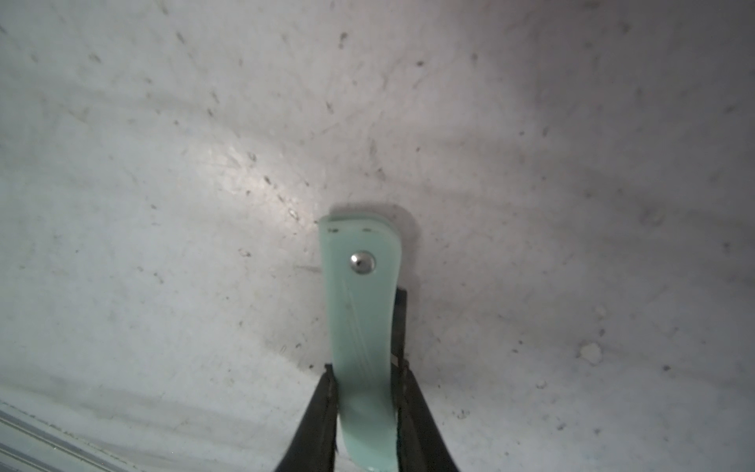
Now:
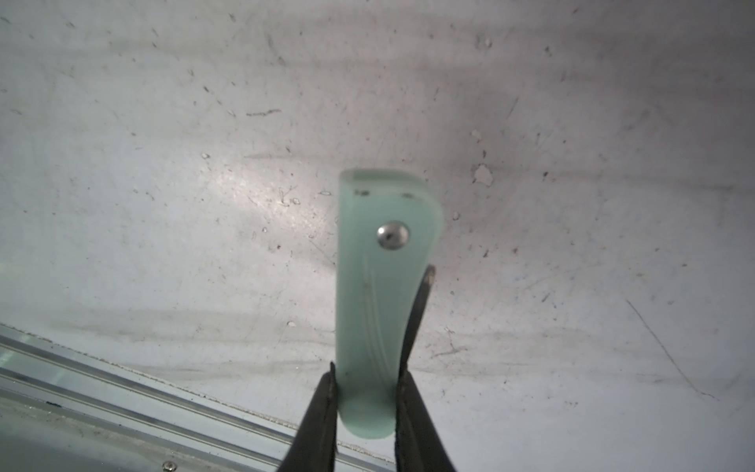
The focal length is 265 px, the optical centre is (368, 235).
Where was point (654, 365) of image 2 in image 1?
out of view
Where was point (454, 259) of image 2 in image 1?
[522, 424]
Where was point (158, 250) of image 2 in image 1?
[155, 336]
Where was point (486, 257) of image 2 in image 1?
[560, 430]
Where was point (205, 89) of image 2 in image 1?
[267, 180]
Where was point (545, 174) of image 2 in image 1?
[666, 368]
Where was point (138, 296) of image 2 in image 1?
[116, 375]
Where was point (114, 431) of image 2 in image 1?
out of view
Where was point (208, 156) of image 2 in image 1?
[248, 254]
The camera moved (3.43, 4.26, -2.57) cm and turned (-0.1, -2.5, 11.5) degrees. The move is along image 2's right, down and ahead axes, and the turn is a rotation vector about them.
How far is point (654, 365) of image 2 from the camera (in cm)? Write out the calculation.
Match in image 1: out of view, so can't triangulate
Depth ≈ 14.2 cm
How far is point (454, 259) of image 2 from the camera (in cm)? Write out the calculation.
Match in image 1: (522, 424)
Lens distortion: small, but non-square pixels can throw off triangulation
Depth ≈ 12.2 cm
